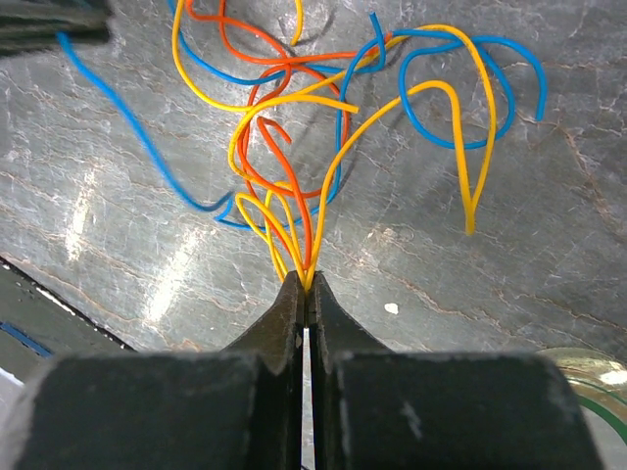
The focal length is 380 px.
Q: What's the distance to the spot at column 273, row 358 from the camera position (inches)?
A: It's 2.8 inches away.
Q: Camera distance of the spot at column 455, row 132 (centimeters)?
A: Depth: 14.5 centimeters.
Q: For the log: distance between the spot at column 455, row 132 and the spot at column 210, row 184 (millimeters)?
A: Close to 113 millimeters.
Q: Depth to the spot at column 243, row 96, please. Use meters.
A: I'd say 0.163 meters.
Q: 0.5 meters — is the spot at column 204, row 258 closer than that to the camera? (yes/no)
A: yes
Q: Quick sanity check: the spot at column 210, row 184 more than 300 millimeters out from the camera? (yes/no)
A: no
